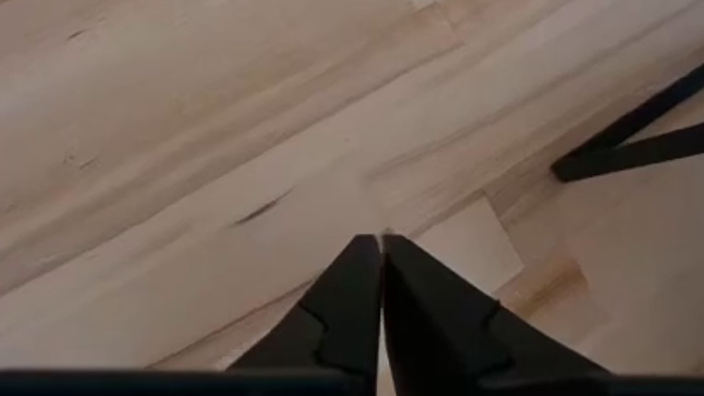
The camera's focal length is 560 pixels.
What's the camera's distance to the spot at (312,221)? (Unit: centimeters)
25.5 centimeters
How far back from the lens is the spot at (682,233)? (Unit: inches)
12.0 inches
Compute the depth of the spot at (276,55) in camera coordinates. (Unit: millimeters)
256 millimeters
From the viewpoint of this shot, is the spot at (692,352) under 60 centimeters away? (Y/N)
Y
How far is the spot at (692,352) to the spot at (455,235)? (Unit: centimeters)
14.5 centimeters
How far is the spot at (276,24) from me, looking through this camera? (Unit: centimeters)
25.7 centimeters
